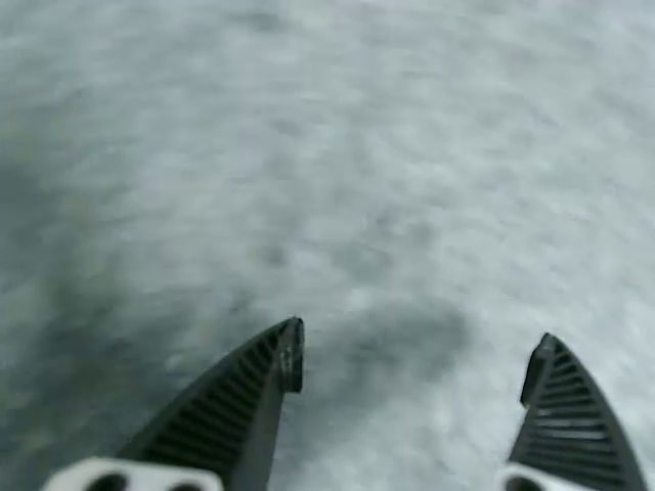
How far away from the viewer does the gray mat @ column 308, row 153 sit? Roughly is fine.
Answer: About 15 centimeters
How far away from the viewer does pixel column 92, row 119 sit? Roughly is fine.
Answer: About 15 centimeters
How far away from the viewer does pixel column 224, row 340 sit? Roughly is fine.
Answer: About 13 centimeters
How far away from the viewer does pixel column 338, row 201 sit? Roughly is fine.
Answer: About 14 centimeters
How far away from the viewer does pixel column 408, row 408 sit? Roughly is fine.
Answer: About 13 centimeters
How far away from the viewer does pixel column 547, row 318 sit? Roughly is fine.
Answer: About 14 centimeters
